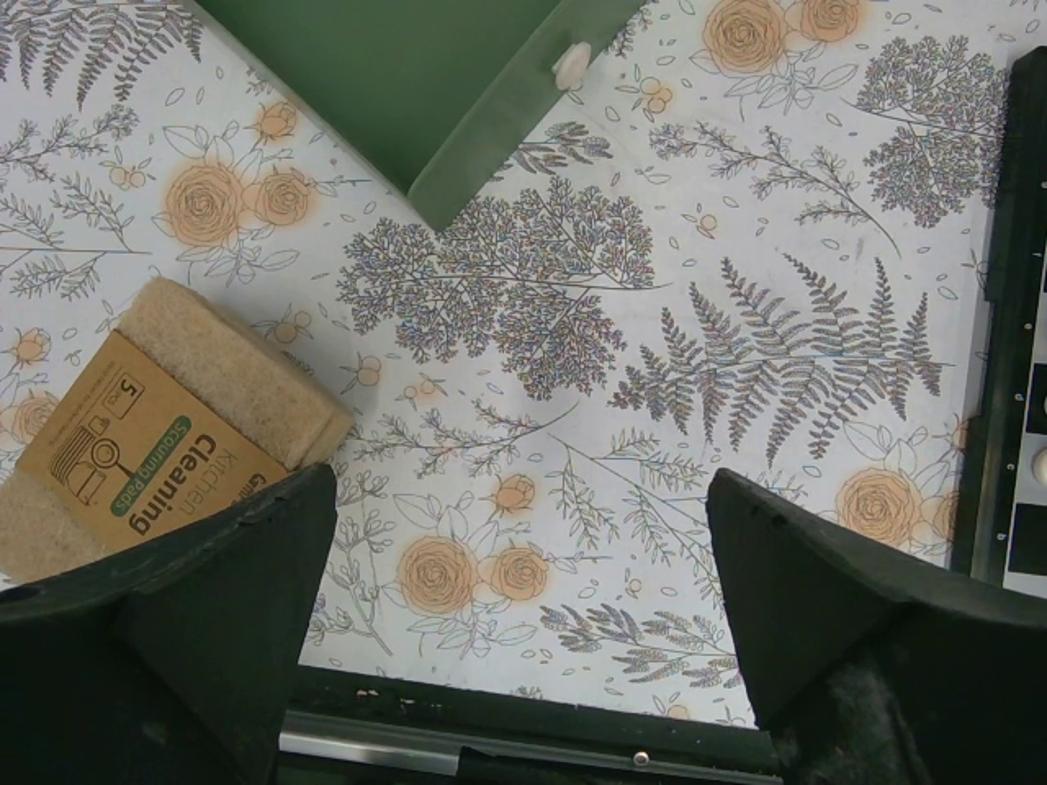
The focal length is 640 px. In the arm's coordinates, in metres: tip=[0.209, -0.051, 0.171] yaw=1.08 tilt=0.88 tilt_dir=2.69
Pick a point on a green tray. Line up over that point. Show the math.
Green tray: at (409, 82)
Going straight down, the gripper lands at: (538, 441)
Offset right in the picture ≈ -0.065 m
Offset up in the picture ≈ 0.177 m
Picture right, in the arm's axes = (cos(yaw), sin(yaw)) = (cos(1.08), sin(1.08)) = (0.471, 0.882)
Picture up, in the arm's axes = (-sin(yaw), cos(yaw)) = (-0.882, 0.471)
Move = offset right · picture right + offset up · picture up = -0.065 · (0.471, 0.882) + 0.177 · (-0.882, 0.471) = (-0.187, 0.026) m
Goal = tip + move = (0.209, -0.051) + (-0.187, 0.026) = (0.022, -0.025) m
Distance to move = √((-0.187)² + 0.026²) = 0.189 m
Lined up before the move (within 0.02 m)? 0.189 ≥ 0.02, so no
